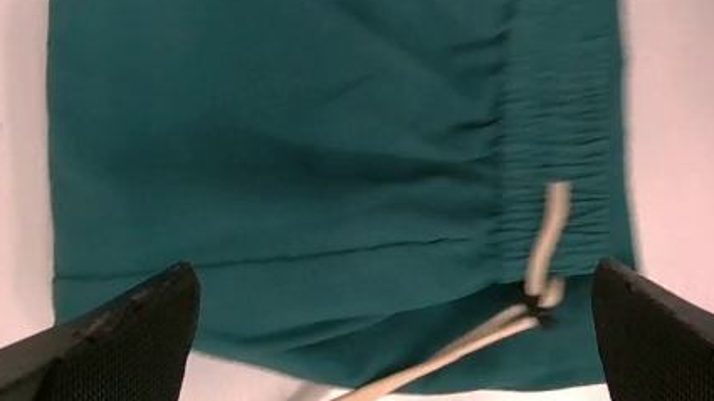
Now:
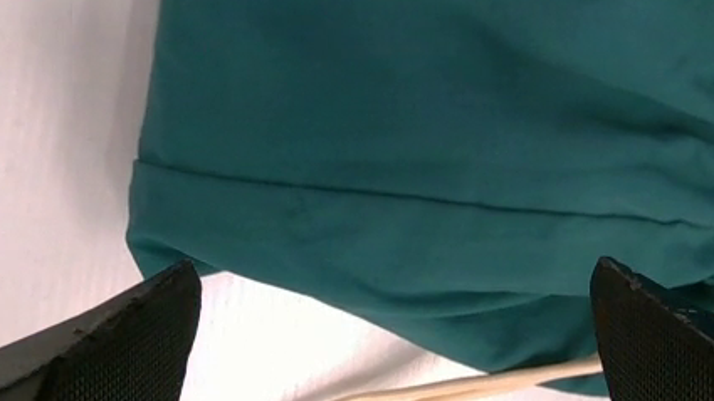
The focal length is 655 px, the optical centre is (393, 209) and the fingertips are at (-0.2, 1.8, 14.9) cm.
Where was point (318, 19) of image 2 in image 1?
[147, 162]
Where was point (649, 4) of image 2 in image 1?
[369, 95]
